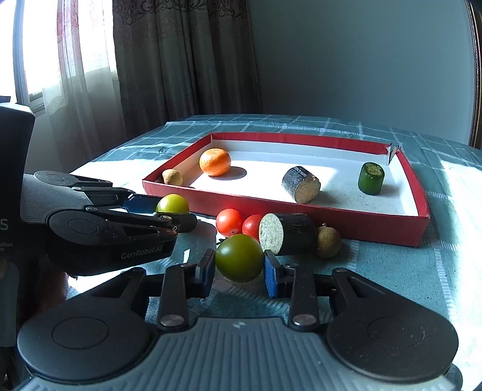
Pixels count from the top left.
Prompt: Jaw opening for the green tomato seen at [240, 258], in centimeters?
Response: About 2.9 cm

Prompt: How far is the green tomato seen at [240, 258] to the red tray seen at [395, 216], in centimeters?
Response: About 13.4 cm

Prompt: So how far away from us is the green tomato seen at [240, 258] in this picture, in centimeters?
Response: About 12.6 cm

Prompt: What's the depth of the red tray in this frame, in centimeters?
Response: About 15.5 cm

